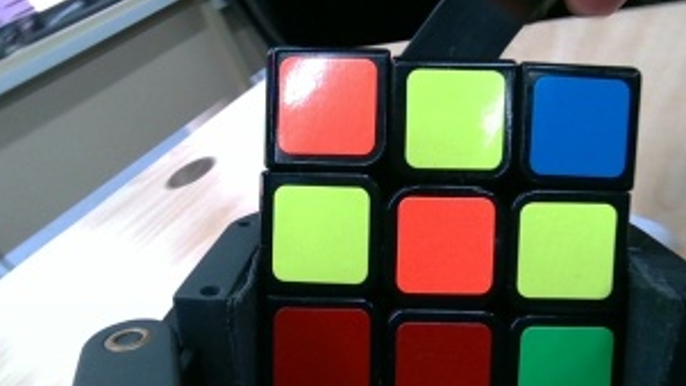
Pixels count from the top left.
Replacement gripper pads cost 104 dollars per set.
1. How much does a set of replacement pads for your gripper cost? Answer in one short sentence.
A set of replacement gripper pads costs 104 dollars.
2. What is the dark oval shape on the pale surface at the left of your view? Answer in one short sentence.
It looks like a round dark spot or hole in the tabletop.
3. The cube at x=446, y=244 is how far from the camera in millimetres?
79
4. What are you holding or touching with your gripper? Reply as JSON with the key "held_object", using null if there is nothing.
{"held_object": "Rubik's cube"}
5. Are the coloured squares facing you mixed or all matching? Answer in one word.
Mixed
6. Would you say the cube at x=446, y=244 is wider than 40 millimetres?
No.
